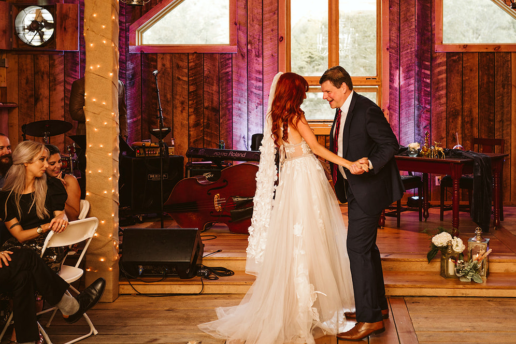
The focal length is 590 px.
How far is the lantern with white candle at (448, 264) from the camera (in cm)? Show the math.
Edge pixels: (447, 250), (447, 278)
Real span ≈ 23.9 cm
Span in the image = 278 - 250 = 28 px
Depth = focal length × real span / span in the image = 590 × 23.9 / 28 = 503.6 cm
